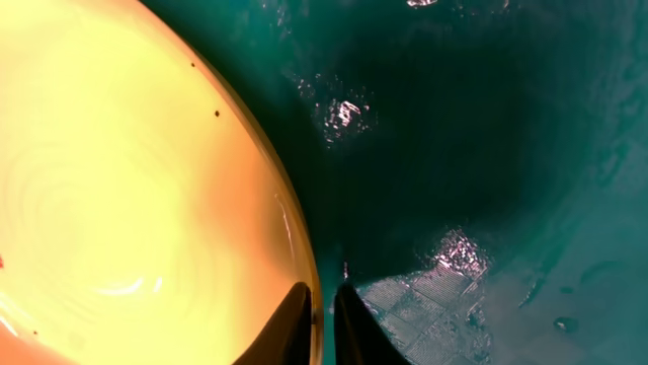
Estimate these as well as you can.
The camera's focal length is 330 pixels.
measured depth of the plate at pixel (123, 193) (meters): 0.114
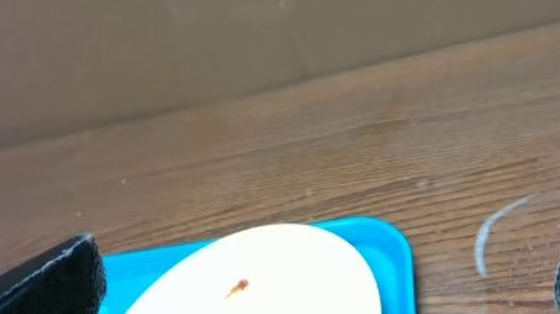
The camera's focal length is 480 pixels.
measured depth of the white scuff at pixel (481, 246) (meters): 0.314
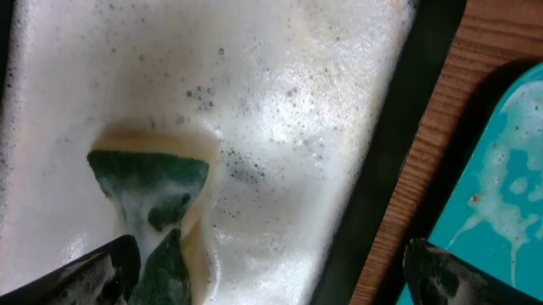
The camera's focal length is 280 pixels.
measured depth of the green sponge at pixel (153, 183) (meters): 0.121
